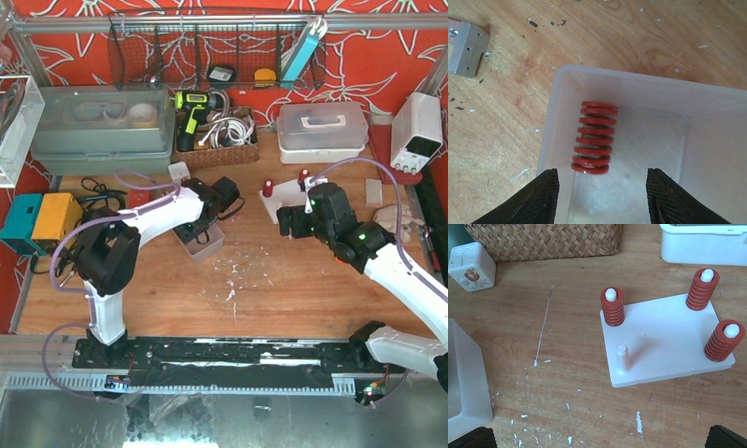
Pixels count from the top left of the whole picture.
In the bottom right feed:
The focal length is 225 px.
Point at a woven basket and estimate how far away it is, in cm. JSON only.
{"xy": [542, 240], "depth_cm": 37.3}
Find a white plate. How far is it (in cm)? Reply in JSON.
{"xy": [670, 346], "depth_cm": 30.1}
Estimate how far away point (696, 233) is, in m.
0.31
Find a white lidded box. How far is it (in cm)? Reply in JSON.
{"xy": [721, 246], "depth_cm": 32.1}
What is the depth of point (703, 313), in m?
0.31
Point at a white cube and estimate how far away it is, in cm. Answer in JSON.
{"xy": [471, 267], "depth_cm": 36.7}
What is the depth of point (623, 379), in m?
0.29
